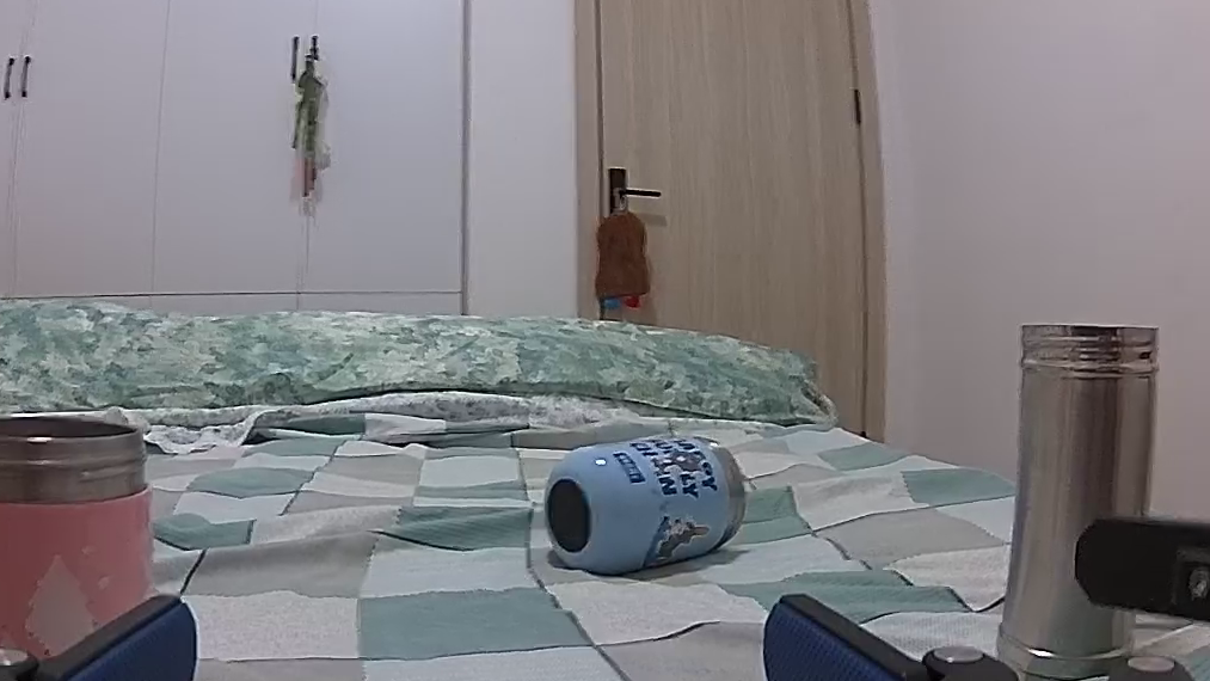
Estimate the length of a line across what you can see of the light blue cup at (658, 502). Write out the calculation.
Real size ≈ 13.1 cm
Endpoints: (546, 517), (745, 491)
Size in the image = sqrt((745 - 546)^2 + (517 - 491)^2) = 201 px
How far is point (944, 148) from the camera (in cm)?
214.9
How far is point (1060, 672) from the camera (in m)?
0.289
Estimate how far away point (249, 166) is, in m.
2.280
